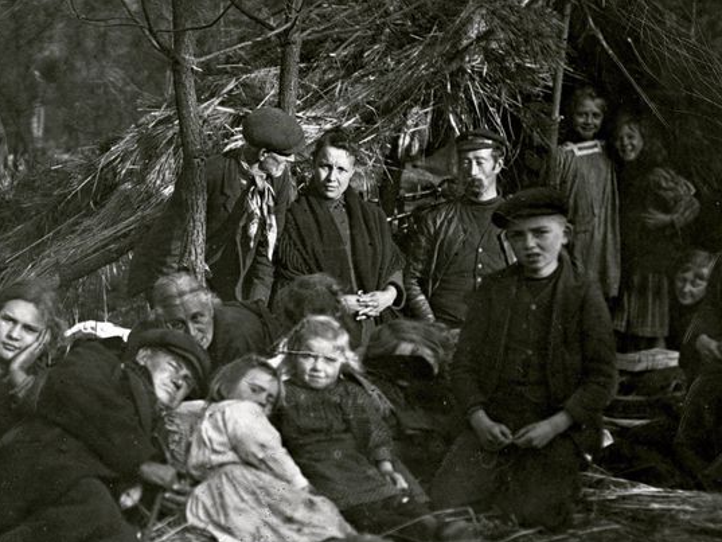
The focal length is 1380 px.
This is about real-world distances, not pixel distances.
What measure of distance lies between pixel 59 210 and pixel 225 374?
0.67 m

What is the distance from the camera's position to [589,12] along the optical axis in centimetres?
400

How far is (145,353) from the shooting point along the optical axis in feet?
12.4

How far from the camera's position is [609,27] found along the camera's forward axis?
4.03 m

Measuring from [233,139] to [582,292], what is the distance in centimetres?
108

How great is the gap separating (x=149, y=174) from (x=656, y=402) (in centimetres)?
159

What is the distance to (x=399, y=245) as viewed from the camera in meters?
4.06

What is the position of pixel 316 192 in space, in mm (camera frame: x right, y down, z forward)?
(-129, -225, 3964)

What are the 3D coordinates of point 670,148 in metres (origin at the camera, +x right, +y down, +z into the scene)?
(0.89, -0.36, 4.06)

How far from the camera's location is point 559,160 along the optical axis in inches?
160

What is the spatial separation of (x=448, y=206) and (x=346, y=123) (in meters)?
0.39

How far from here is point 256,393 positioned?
3.83 metres

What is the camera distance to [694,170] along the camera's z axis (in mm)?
4078

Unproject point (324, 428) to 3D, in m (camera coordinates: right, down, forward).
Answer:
(-0.10, 0.43, 3.83)

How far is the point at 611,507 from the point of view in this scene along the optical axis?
3952 millimetres

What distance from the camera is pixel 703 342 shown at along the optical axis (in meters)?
4.05

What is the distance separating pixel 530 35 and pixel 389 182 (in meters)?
0.58

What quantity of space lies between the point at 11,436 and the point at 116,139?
0.90 m
